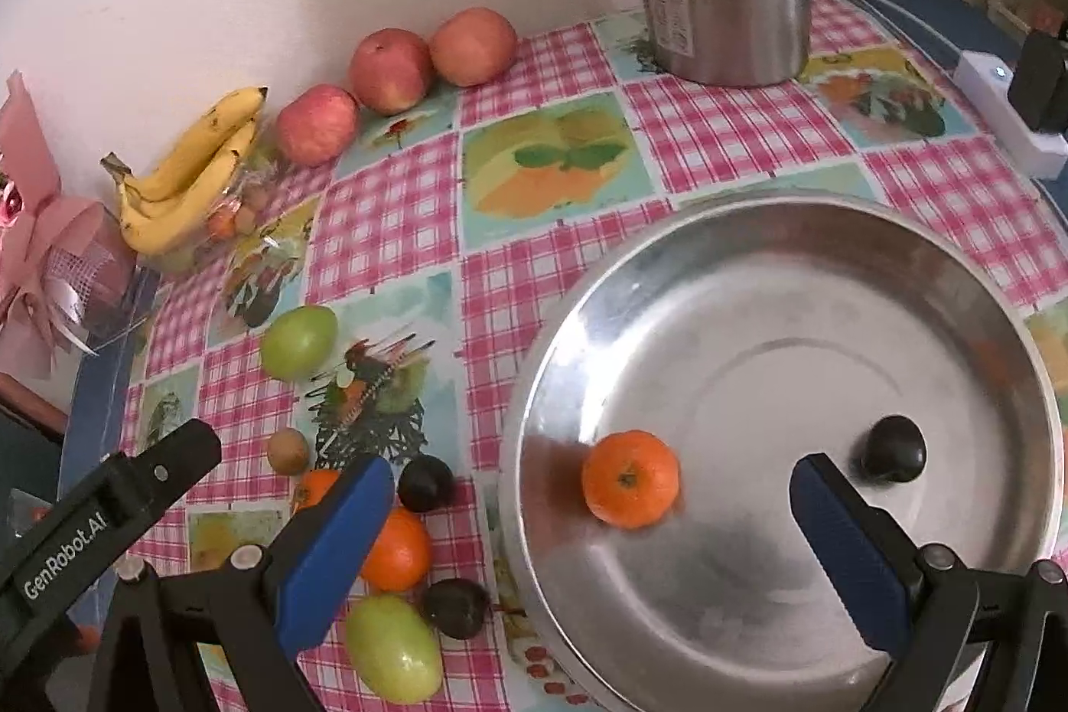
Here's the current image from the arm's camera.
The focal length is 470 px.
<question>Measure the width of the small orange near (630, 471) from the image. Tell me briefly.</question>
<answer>Around 0.036 metres across.</answer>
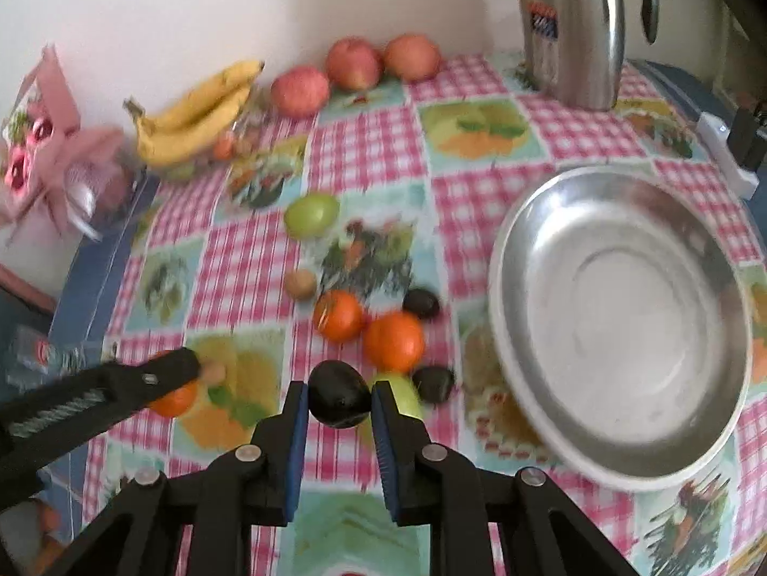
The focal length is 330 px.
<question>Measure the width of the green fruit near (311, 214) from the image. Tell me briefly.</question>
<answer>Around 0.048 metres across.</answer>
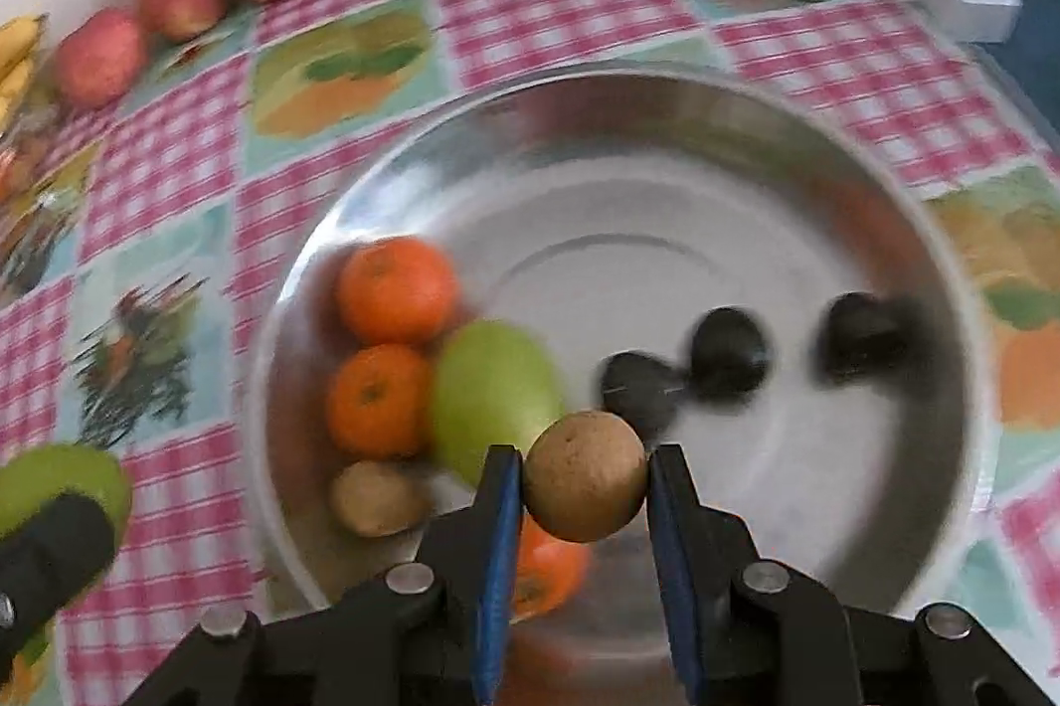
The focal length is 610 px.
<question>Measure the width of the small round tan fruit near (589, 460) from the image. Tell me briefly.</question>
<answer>Around 0.023 metres across.</answer>
